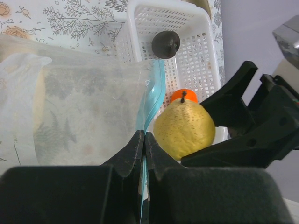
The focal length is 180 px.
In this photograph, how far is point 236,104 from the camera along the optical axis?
246 mm

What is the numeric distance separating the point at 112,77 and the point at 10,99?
18.1 centimetres

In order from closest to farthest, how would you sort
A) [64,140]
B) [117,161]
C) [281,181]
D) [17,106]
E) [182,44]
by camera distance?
[117,161] → [17,106] → [64,140] → [182,44] → [281,181]

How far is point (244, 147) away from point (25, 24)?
0.342 metres

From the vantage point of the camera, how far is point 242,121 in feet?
0.775

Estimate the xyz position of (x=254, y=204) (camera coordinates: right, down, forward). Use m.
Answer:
(0.018, 0.015, 0.030)

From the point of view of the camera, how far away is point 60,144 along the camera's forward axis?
1.019ft

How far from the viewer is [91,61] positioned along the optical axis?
0.349 metres

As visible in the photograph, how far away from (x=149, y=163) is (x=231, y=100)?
19.8 cm

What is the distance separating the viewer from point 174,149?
8.04 inches

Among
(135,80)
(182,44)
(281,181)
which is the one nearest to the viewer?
(135,80)

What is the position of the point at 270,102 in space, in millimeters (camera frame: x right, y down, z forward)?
(131, -12, 190)

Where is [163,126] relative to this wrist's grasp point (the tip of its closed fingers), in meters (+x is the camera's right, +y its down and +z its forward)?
(0.021, -0.003, 0.056)

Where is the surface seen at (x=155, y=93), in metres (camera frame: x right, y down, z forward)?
(0.008, -0.017, 0.155)

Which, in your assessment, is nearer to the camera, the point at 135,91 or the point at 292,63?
the point at 292,63

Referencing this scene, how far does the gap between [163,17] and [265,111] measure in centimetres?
27.9

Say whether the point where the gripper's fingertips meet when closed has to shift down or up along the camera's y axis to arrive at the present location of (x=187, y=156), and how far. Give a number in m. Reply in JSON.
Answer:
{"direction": "down", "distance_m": 0.030}

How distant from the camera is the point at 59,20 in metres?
0.311

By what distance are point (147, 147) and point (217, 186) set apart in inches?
2.97

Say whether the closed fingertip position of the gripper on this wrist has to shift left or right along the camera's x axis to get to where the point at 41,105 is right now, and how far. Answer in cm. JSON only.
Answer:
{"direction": "left", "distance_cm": 16.7}

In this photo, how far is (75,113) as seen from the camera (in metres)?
0.329

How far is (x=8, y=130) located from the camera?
0.262 m

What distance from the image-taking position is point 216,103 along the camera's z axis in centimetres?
24.5

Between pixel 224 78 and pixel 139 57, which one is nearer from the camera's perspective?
pixel 139 57

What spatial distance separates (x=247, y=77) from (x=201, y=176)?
22.7 centimetres

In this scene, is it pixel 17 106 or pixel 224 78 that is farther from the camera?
pixel 224 78

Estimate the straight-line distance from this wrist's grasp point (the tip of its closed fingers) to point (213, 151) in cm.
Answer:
8.8
